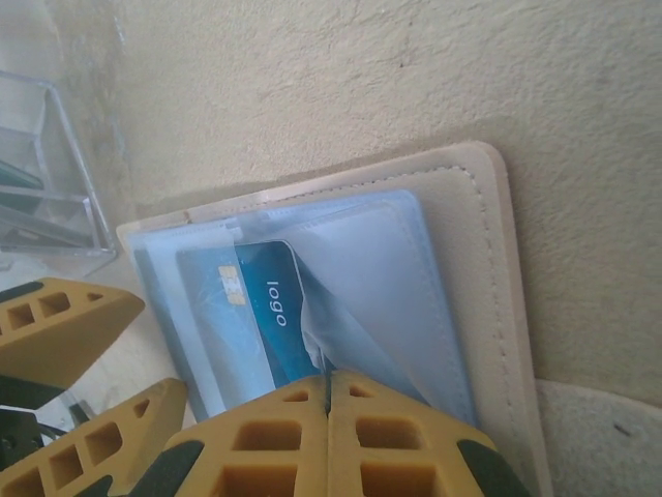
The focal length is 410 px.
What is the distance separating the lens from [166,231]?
5.67 inches

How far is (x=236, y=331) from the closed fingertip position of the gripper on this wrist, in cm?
4.2

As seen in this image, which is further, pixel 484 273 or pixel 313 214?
pixel 313 214

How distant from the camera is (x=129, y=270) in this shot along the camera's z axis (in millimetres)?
208

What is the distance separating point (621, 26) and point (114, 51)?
15.8 centimetres

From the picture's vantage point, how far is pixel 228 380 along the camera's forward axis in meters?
0.14

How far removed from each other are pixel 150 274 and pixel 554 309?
0.14m

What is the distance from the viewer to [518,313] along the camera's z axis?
0.07m

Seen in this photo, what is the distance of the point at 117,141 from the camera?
171 mm

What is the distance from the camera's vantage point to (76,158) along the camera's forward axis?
210mm

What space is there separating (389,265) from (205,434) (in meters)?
0.04

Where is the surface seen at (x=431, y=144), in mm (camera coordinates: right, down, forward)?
(18, -18, 70)

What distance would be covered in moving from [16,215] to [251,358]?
0.15 meters

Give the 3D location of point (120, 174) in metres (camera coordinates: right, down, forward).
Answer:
(-0.092, -0.032, 0.180)

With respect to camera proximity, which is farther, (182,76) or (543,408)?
(182,76)

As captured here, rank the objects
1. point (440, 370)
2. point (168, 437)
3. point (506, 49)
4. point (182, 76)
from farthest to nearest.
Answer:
point (168, 437), point (182, 76), point (440, 370), point (506, 49)

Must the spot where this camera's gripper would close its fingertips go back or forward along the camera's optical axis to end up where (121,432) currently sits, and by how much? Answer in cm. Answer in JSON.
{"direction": "forward", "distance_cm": 4.4}

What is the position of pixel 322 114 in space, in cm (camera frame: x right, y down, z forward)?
(-0.1, -2.8, 8.6)

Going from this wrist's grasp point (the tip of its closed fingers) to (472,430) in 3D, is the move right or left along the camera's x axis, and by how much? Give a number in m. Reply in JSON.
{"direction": "right", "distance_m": 0.023}

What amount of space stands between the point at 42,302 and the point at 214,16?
0.450 ft

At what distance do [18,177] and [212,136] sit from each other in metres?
0.14

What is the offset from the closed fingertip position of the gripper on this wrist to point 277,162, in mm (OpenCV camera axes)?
(-13, -55, 7)

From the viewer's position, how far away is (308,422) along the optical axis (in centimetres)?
6.9

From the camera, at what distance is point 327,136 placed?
3.42 inches

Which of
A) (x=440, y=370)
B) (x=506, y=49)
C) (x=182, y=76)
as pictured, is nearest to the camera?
(x=506, y=49)

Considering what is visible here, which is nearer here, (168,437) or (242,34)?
(242,34)

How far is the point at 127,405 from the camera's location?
0.469 ft
